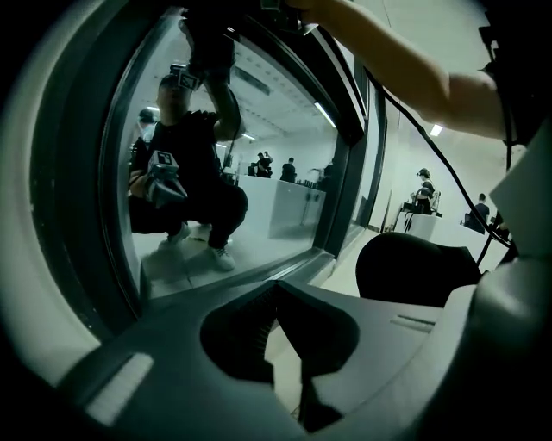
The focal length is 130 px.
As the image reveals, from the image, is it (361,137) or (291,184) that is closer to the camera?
(361,137)

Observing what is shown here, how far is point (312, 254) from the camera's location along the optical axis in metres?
0.77

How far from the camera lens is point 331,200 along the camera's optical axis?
0.77 m

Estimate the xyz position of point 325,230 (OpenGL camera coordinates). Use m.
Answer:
(0.310, -0.076, -0.819)

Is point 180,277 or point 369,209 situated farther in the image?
point 369,209

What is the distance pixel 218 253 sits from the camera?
0.77m

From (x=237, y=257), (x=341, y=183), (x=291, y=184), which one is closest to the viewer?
(x=341, y=183)

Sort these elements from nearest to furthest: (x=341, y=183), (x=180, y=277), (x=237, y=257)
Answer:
(x=180, y=277) → (x=341, y=183) → (x=237, y=257)

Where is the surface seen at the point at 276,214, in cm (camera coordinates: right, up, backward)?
(-1.6, 3.7, -125.2)

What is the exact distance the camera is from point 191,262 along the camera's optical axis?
0.71 meters

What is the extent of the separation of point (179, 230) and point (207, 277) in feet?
1.39

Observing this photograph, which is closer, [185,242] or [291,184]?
[185,242]

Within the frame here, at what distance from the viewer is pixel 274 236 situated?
133.1 cm

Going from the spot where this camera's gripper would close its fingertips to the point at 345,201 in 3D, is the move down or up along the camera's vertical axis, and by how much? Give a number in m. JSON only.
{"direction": "up", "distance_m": 0.160}

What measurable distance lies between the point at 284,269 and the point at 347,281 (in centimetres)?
54.3

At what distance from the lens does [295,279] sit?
1.737 feet

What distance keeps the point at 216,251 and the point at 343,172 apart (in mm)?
925

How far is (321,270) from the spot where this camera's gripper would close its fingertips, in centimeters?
60.1

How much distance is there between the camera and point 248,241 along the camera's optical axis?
45.72 inches

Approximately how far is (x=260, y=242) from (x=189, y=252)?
0.60 metres

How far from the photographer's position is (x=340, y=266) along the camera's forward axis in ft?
3.20

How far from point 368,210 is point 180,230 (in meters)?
2.65

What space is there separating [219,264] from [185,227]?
403mm

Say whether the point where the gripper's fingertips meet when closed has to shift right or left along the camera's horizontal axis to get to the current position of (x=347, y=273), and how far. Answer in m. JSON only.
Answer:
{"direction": "right", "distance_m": 0.523}

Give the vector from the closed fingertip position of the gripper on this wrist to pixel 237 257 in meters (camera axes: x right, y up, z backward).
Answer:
(-0.298, -0.229, -0.779)

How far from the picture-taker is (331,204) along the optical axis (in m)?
0.77

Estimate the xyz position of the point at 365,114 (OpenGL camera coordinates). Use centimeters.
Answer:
(48.8, 58.3, -53.1)
